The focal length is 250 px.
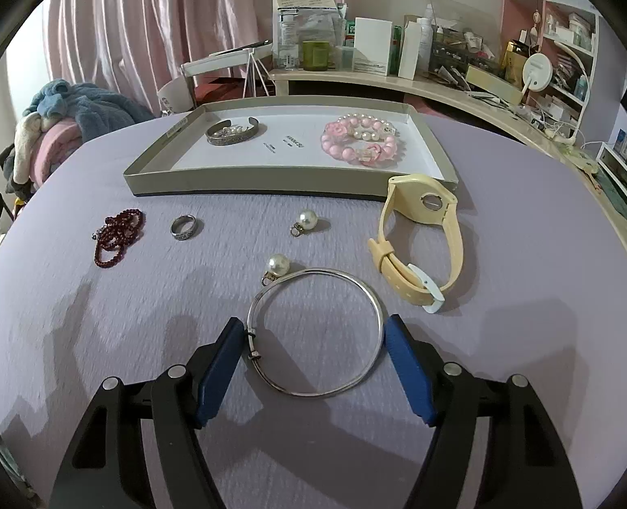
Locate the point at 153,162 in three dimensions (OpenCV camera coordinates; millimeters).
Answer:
(-175, -101, 221)

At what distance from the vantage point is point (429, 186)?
139 mm

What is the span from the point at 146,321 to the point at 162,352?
2.5 cm

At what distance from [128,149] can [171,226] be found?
27.0cm

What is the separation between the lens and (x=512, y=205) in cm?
19.0

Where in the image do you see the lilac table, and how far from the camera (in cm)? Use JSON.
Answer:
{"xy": [519, 358], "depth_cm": 10.3}

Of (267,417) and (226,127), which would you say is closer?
(267,417)

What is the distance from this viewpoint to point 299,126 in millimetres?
273

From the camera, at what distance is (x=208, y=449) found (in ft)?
0.273

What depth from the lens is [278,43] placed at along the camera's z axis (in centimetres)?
51.4

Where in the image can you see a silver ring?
(184, 228)

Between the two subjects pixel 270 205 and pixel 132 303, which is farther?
pixel 270 205

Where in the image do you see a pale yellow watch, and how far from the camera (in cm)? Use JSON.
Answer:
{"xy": [421, 245], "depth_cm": 15.8}

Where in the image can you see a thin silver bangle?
(316, 332)

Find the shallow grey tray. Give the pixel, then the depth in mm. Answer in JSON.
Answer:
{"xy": [255, 184], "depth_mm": 183}

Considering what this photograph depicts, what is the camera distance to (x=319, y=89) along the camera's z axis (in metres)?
0.627

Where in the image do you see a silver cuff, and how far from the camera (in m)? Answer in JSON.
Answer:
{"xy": [231, 133], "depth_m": 0.270}

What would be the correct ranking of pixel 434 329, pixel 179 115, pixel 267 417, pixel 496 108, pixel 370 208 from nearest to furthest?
pixel 267 417, pixel 434 329, pixel 370 208, pixel 179 115, pixel 496 108

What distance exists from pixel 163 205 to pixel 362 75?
652 millimetres

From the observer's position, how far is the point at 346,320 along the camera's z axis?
12.7cm

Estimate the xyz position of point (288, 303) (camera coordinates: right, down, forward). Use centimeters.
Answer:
(-1.3, 2.6, 13.4)

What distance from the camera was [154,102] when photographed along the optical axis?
2.753 ft

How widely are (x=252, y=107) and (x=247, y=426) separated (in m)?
0.358
